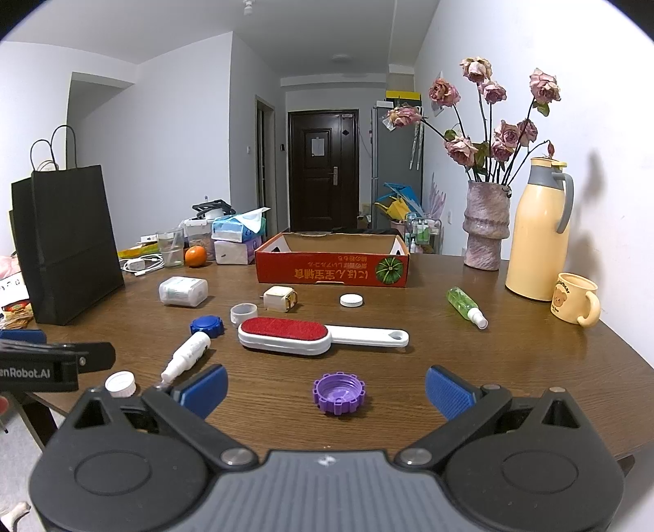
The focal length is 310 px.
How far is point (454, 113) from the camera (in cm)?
167.4
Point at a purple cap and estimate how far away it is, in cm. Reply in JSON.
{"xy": [339, 393], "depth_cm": 31.3}
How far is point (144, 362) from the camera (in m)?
0.37
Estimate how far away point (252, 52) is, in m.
2.78
